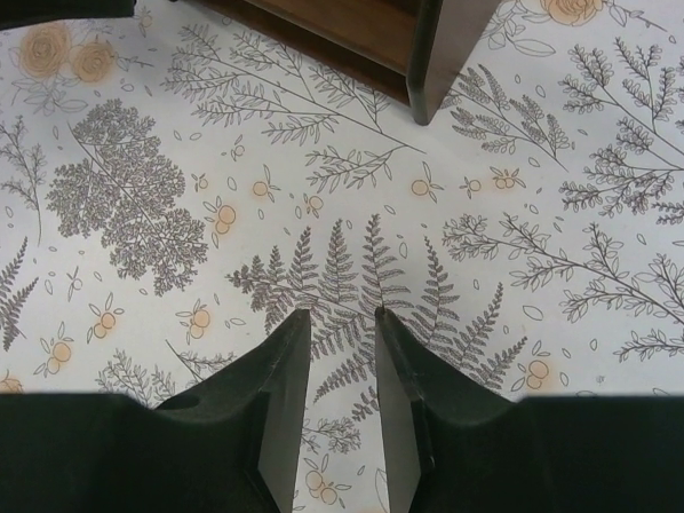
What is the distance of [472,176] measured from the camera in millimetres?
228

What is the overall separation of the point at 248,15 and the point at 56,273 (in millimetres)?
193

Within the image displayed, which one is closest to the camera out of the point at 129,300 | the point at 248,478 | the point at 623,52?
the point at 248,478

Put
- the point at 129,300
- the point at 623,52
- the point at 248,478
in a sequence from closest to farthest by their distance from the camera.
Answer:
1. the point at 248,478
2. the point at 623,52
3. the point at 129,300

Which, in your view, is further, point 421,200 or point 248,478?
point 421,200

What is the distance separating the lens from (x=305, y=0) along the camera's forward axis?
0.687 ft

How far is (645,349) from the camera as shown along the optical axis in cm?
20.2

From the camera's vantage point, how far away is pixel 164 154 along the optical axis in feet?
0.88

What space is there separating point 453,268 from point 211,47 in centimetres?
19.3

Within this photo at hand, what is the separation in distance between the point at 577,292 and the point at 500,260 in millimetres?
38

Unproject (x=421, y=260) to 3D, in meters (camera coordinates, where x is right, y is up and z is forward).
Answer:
(0.040, -0.002, 0.229)

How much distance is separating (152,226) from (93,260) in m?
0.04

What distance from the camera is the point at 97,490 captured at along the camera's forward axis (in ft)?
0.10

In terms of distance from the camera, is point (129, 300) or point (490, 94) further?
point (129, 300)

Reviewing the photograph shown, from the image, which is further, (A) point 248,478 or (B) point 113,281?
(B) point 113,281

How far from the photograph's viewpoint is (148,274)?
0.26m

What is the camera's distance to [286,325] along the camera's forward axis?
0.12 metres

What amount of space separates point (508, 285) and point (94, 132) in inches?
10.29

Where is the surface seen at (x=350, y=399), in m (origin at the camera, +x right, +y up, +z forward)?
(0.004, -0.073, 0.229)

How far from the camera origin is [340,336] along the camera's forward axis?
9.20 inches

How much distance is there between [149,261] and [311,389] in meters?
0.12

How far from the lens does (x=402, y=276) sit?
0.755ft

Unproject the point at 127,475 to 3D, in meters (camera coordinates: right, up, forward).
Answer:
(-0.017, -0.017, 0.035)
